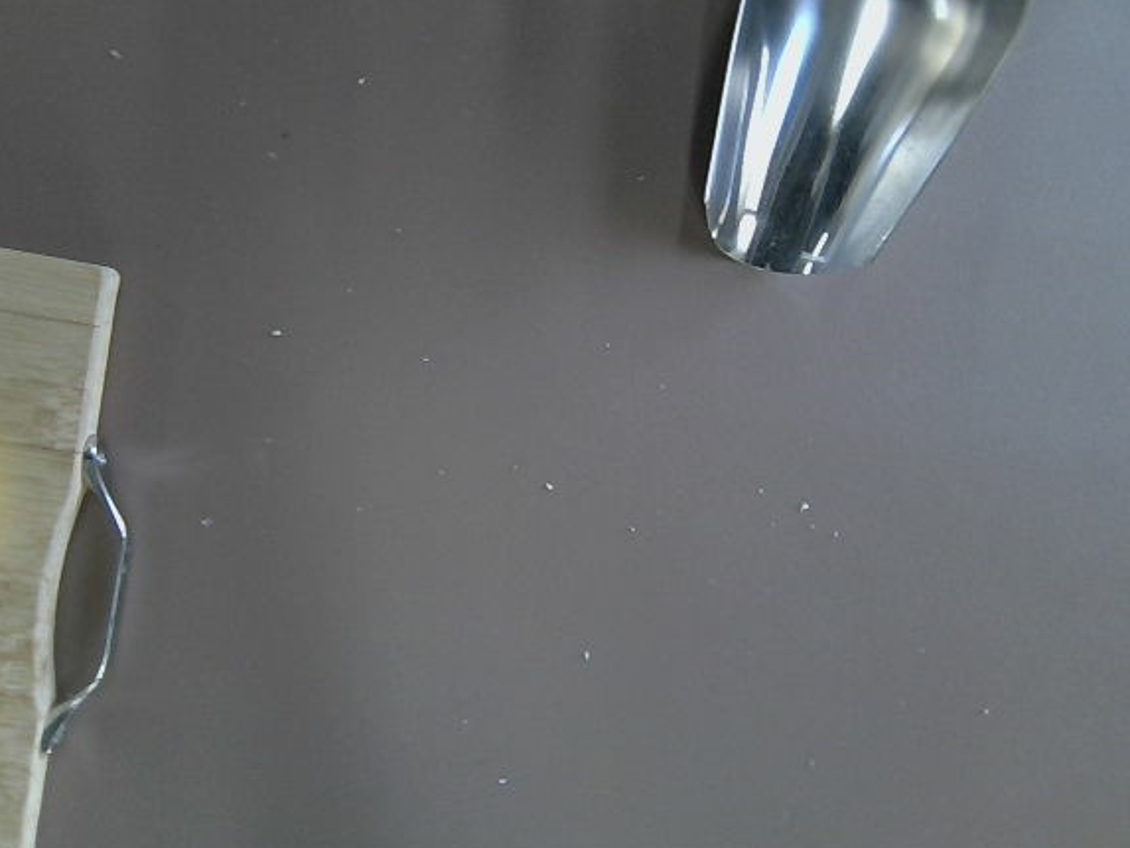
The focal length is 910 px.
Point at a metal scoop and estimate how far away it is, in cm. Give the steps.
Pixel: (878, 22)
Endpoints: (730, 59), (972, 106)
Span in the image = √((972 − 730)² + (106 − 59)²) = 247 px
Physical span ≈ 9.0 cm
Distance from the camera = focal length × physical span / span in the image = 910 × 9.0 / 247 = 33.2 cm
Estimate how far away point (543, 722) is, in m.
0.36
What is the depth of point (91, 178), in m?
0.32
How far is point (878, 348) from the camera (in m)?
0.36
